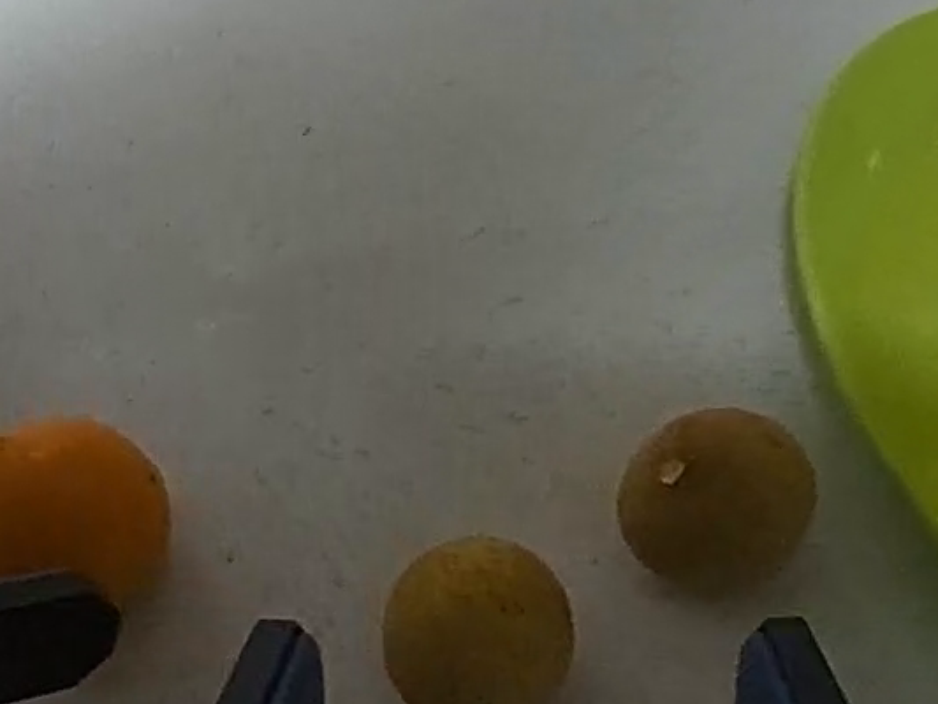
Prompt: Which way should I slide the crop box to centre the brown fruit at 713,504, left or right?
Response: right

Prompt: Sweeping sideways from the photo's centre, which direction gets you to the edge without ever passing the brown fruit at 713,504, left or right?
Response: left

